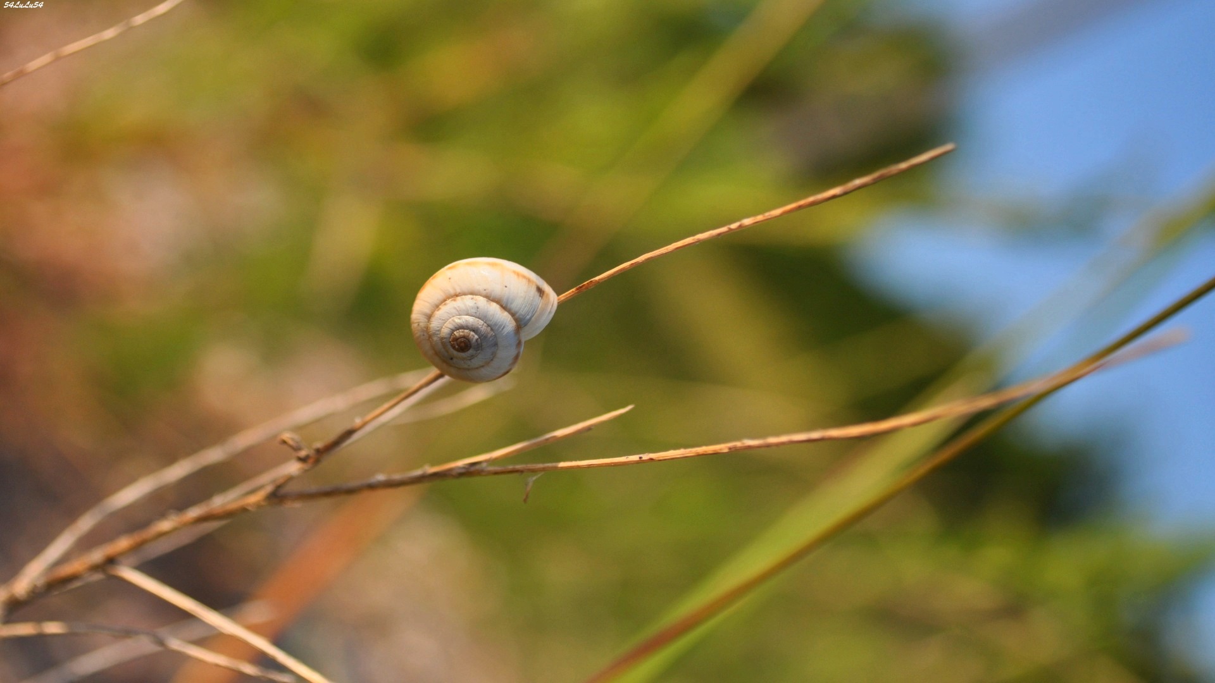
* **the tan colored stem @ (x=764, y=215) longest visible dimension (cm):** 3.9
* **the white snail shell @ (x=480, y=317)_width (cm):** 1.3
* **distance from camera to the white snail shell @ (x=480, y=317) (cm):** 8.3
